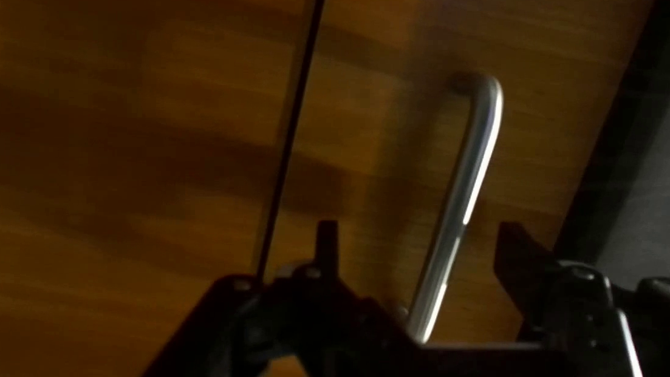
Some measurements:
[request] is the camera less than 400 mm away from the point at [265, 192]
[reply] Yes.
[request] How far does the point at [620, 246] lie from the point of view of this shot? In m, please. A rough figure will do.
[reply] 0.16 m or so.
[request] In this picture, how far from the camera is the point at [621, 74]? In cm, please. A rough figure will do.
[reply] Estimated at 16 cm.
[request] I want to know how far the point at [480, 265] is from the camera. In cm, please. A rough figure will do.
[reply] The point at [480, 265] sits about 18 cm away.
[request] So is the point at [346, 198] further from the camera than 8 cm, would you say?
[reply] Yes.
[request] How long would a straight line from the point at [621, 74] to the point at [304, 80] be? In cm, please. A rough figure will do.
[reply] It comes to 12 cm.
